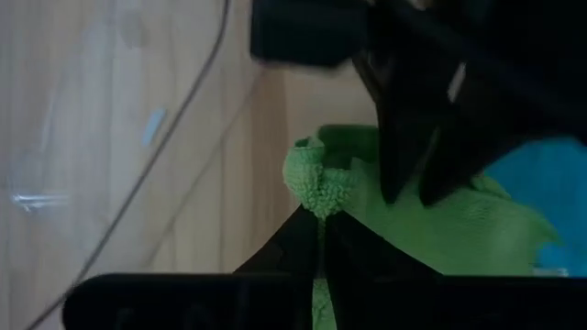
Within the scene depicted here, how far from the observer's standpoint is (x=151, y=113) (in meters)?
0.220

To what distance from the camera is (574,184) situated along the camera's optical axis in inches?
6.57

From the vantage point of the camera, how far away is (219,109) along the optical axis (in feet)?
0.702

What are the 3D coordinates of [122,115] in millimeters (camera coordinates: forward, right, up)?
(223, -131, 39)

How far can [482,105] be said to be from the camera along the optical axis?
0.432ft

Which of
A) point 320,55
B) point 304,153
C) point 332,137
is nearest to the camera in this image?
point 320,55

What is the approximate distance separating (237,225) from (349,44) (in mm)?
161

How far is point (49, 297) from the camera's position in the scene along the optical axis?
0.228m

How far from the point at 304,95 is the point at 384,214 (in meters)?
0.098

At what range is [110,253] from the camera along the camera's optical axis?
0.222m

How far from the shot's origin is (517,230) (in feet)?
0.537

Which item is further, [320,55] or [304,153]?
[304,153]

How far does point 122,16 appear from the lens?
0.741 feet

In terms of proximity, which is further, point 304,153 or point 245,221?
point 245,221

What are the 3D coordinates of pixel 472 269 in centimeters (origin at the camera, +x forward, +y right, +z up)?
(16.4, 9.9, -5.6)

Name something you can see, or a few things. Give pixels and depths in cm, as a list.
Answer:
- green towel (316, 179): 10.0 cm

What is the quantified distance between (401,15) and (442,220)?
119mm

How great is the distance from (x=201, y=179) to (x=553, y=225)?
223mm
